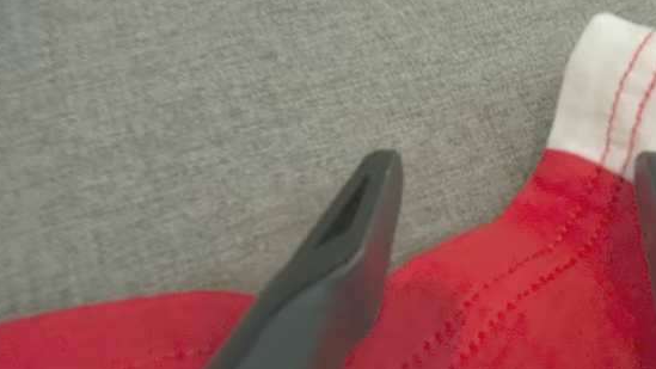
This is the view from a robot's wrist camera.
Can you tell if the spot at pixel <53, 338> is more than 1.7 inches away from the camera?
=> yes
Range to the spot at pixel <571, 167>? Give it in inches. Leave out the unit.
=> 4
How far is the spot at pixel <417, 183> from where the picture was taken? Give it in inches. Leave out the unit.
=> 5
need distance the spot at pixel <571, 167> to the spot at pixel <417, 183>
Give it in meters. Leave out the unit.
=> 0.03
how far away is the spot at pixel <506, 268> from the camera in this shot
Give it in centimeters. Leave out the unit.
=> 10
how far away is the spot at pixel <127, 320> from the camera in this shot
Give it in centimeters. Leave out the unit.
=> 11
